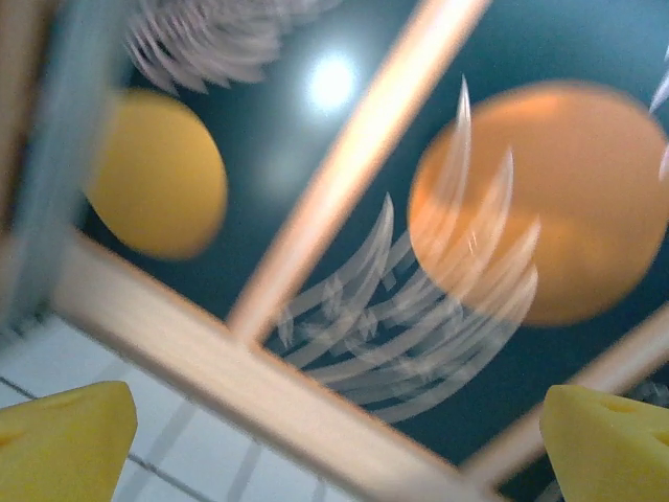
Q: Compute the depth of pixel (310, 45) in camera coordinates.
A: 14.4 in.
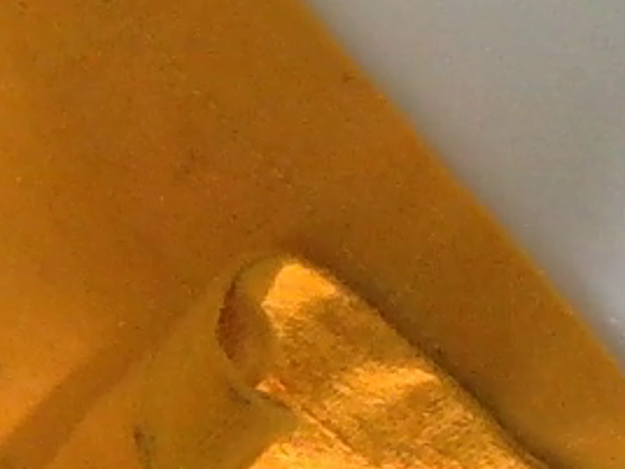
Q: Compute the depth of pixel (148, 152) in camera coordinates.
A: 3.7 in.
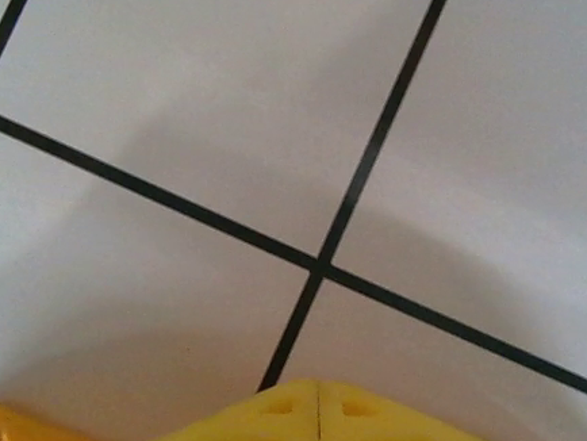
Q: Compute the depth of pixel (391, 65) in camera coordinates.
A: 5.5 in.
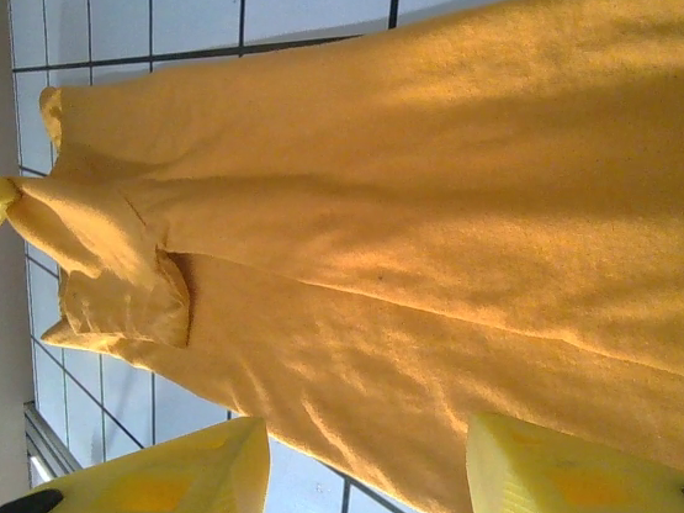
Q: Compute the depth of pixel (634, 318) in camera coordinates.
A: 5.4 in.
